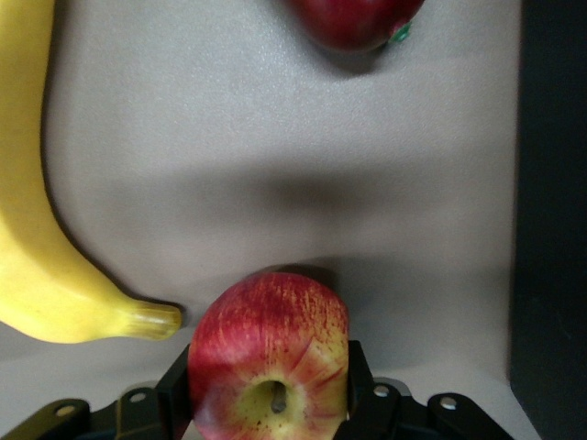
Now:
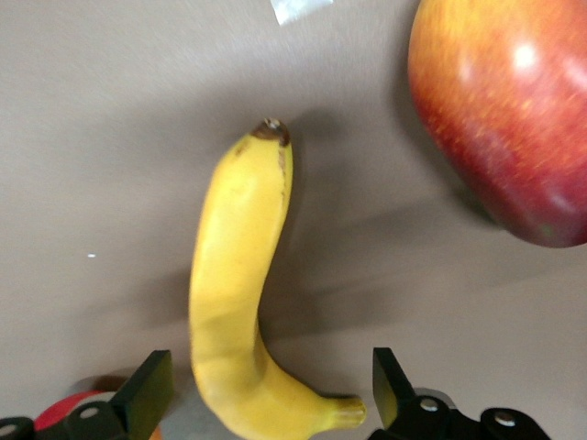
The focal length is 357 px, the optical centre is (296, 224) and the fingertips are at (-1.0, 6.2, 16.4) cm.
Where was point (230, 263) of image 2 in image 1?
out of view
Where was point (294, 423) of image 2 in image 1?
[57, 302]
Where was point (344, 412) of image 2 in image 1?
[145, 315]
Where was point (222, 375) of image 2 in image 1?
out of view
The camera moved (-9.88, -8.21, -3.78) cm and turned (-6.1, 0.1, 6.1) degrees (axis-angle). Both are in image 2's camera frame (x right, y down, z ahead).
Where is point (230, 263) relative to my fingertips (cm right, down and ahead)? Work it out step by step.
Same point in image 1: out of view, so can't triangulate
Depth ≈ 14.5 cm
Right of the camera = (x - centre x) * depth / focal length = (230 - 296) * 14.5 / 357 = -2.7 cm
Down from the camera = (y - centre y) * depth / focal length = (263 - 224) * 14.5 / 357 = 1.6 cm
From the fingertips = (right, down, depth) - fingertips = (-2.7, 1.6, 14.5) - (-1.0, 6.2, 16.4) = (-1.7, -4.6, -1.9) cm
If I closed now, would that point be between the fingertips? no
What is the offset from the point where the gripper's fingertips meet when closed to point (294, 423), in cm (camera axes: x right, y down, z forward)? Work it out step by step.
Same point in image 1: (57, 302)
Lens distortion: small
Without the rotation = (57, 302) rotated by (6.1, -0.1, -6.1) degrees = (69, 287)
Parallax in x = 69 - 294 = -225 px
Pixels from centre = 69 - 296 = -227 px
Depth = (focal length * move right - pixels from centre * move ahead) / parallax = (357 * (-9.88) - (-227) * (-3.78)) / (-225) = (-3527.16 - 858.06) / (-225) = -4385.22 / (-225) = 19.5 cm
Right of the camera = (x - centre x) * depth / focal length = (294 - 296) * 19.5 / 357 = -0.1 cm
Down from the camera = (y - centre y) * depth / focal length = (423 - 224) * 19.5 / 357 = 10.9 cm
From the fingertips = (right, down, depth) - fingertips = (-0.1, 10.9, 19.5) - (-1.0, 6.2, 16.4) = (0.9, 4.7, 3.1) cm
If I closed now, would that point be between the fingertips? no
